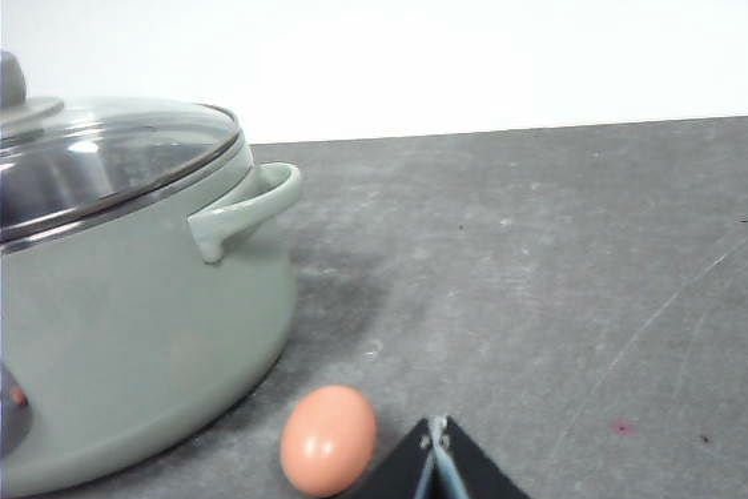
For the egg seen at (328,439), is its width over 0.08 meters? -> No.
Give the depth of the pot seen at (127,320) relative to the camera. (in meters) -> 0.265 meters.
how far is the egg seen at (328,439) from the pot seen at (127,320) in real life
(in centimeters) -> 10.2 centimeters.
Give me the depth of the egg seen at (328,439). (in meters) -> 0.268 meters.
